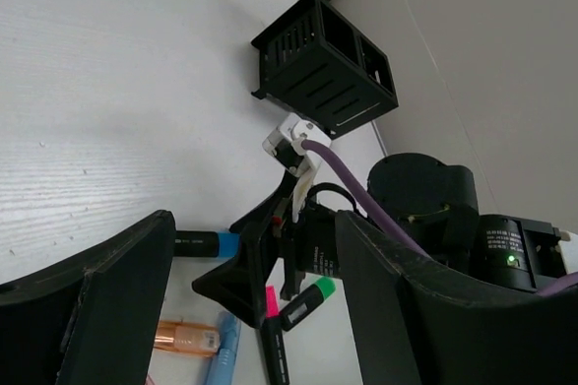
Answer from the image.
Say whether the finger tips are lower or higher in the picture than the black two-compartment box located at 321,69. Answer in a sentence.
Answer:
The finger tips are lower in the picture.
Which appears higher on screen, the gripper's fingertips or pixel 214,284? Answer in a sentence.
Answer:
The gripper's fingertips are higher in the 2D image.
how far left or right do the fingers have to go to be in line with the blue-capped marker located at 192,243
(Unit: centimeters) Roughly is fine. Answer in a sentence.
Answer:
Lining my fingers up with the blue-capped marker located at 192,243 takes a sideways move of 7 cm left.
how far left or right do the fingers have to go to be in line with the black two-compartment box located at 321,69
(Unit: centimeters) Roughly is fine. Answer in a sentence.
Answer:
Lining my fingers up with the black two-compartment box located at 321,69 takes a sideways move of 8 cm right.
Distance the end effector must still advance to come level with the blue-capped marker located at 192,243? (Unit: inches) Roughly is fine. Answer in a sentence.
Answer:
In the pointing direction, the distance still to close between the jaws and the blue-capped marker located at 192,243 is 4 in.
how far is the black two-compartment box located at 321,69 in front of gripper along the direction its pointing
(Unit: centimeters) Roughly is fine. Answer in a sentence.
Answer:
The axial distance from the jaws to the black two-compartment box located at 321,69 is 35 cm.
